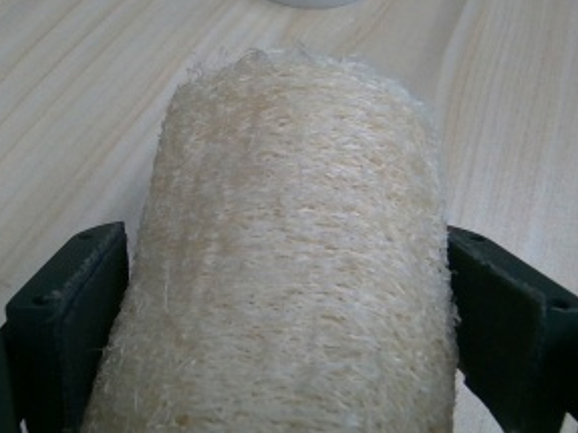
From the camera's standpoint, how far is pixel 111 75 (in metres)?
0.154

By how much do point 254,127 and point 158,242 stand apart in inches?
1.01

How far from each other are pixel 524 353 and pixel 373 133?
4.3 cm

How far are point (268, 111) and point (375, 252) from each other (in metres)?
0.030

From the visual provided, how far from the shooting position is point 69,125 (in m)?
0.142

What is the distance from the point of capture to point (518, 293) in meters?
0.073

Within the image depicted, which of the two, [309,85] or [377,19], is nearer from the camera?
[309,85]

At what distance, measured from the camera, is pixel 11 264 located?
11.7cm

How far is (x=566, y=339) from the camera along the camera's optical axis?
70 millimetres

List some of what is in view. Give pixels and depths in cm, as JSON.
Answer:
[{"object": "loofah", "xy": [293, 274], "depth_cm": 6.3}]

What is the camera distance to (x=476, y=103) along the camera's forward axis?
169mm

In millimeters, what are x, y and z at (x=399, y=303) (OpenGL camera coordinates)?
(16, -13, -68)

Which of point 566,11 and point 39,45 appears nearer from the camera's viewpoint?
point 39,45

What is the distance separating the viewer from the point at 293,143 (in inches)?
2.89

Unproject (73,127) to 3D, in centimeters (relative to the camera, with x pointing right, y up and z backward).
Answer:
(-7.3, 3.0, -14.1)

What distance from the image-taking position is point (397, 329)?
65 millimetres

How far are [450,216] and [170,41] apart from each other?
0.119m

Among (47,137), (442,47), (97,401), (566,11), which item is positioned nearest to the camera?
(97,401)
